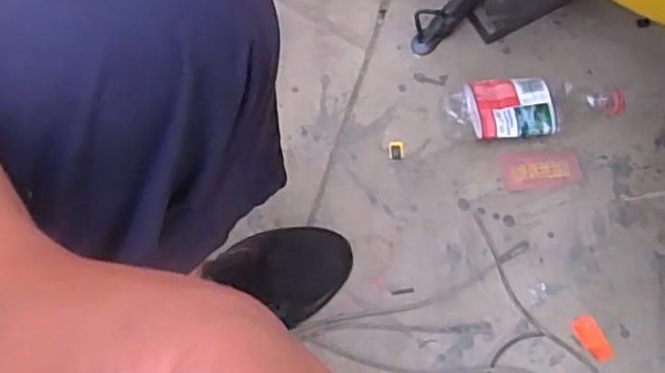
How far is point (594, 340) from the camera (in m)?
0.702
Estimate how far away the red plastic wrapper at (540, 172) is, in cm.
76.8
